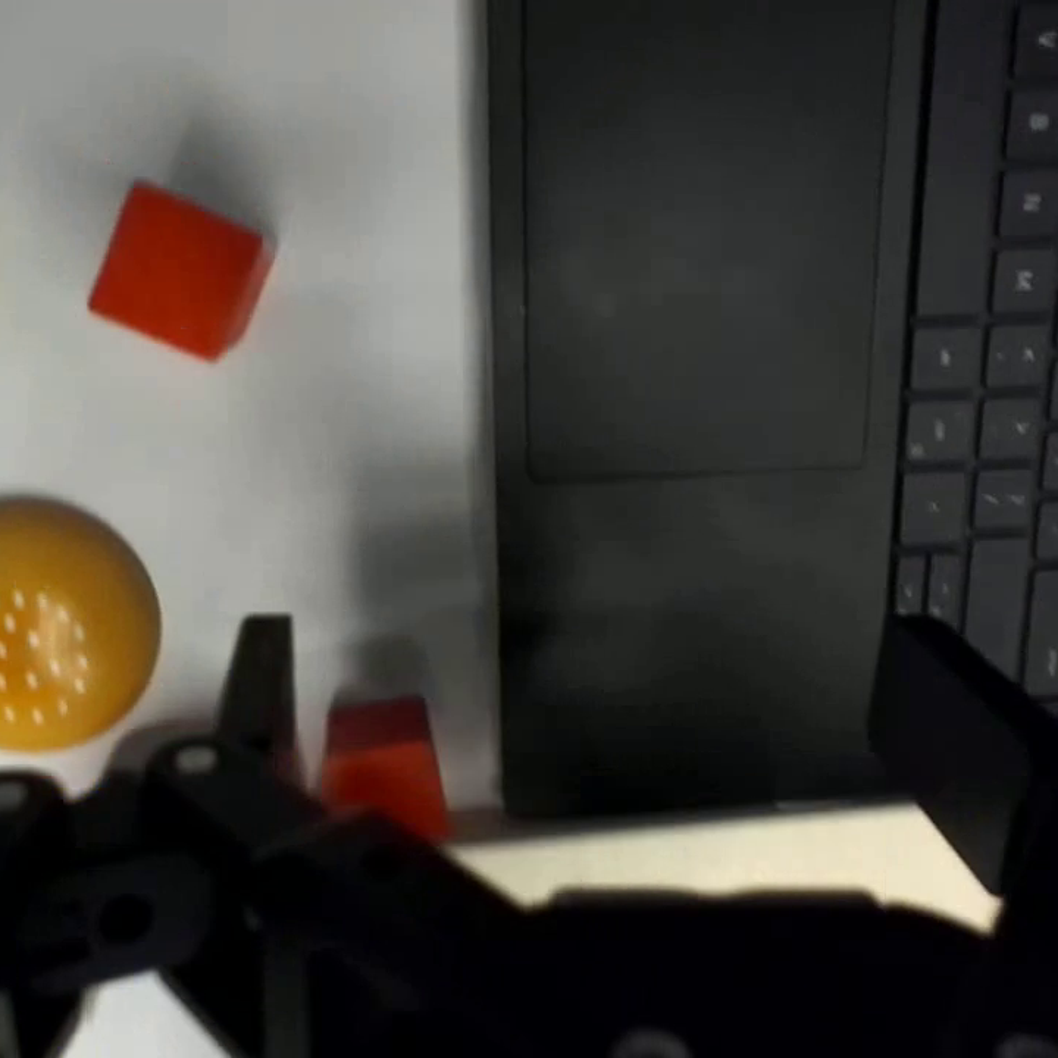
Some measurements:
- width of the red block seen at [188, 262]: 32mm
